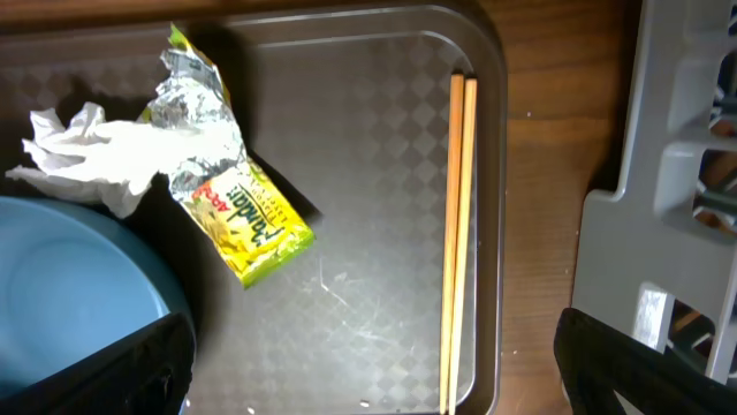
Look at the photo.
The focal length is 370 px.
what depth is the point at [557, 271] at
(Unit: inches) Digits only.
10.1

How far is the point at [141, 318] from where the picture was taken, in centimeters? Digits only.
27.9

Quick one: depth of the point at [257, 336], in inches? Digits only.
11.0

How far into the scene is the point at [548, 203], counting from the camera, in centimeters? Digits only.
24.6

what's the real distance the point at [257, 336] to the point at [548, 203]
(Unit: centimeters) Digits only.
22.8

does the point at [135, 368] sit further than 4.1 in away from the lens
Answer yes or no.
No

